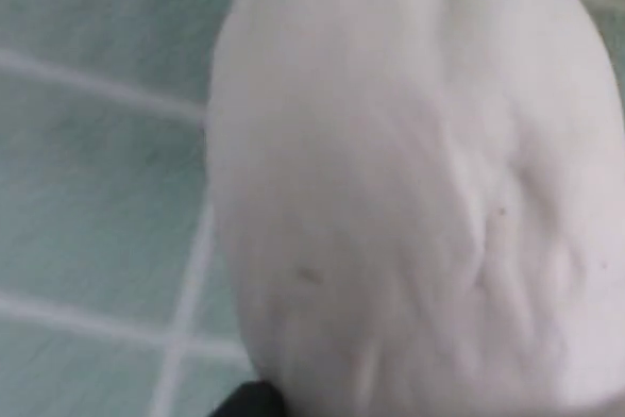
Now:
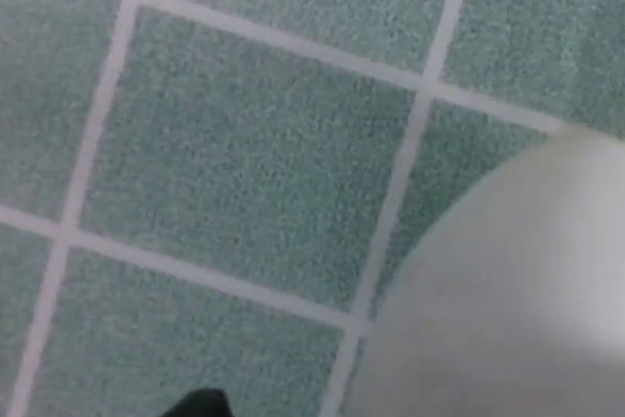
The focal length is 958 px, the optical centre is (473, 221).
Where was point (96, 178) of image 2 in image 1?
out of view
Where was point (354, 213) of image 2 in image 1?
out of view
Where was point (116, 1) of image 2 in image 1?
out of view
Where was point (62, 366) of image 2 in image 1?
out of view
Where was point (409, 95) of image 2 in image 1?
out of view
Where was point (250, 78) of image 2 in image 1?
out of view
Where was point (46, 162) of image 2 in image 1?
out of view
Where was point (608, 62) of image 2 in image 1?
out of view
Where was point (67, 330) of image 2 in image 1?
out of view
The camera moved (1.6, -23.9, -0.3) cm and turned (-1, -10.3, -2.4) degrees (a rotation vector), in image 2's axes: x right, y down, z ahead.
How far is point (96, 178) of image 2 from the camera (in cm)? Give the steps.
In image 1: out of view, so can't triangulate
Depth by eye ~ 15.0 cm
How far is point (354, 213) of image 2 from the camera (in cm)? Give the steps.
In image 1: out of view, so can't triangulate
Depth by eye ~ 14.9 cm
